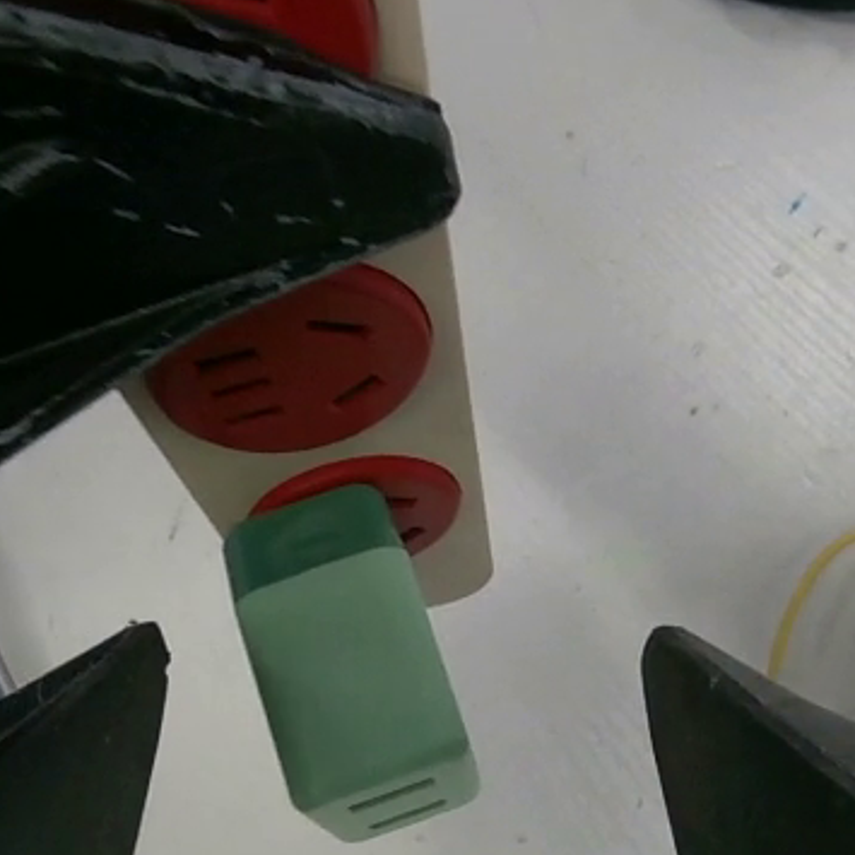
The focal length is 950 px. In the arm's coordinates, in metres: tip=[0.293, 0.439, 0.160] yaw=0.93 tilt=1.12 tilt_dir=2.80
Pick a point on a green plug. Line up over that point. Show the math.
Green plug: at (374, 750)
Spot straight below the gripper: (403, 649)
Gap right in the image: about 0.008 m, after correcting for the viewing angle (in raw pixels, the point is left of the landing spot)
Gap up in the image: about -0.014 m
Image right, in the arm's axes = (cos(yaw), sin(yaw)) = (cos(0.93), sin(0.93)) = (0.598, 0.802)
Image up, in the arm's axes = (-sin(yaw), cos(yaw)) = (-0.802, 0.598)
Move = gap right * image right + gap up * image up = 0.008 * (0.598, 0.802) + (-0.014) * (-0.802, 0.598) = (0.016, -0.002) m
Target = tip + move = (0.293, 0.439) + (0.016, -0.002) = (0.309, 0.437) m
Length of the move = sqrt(0.016^2 + (-0.002)^2) = 0.016 m
Lined up already (within 0.02 m)? 0.016 < 0.02, so yes
